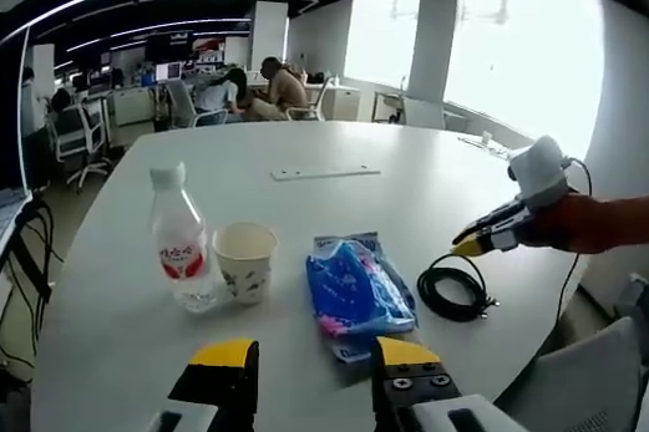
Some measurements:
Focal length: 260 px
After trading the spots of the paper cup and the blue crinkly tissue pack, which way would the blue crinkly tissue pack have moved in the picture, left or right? left
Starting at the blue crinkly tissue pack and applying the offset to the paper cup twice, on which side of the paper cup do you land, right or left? left
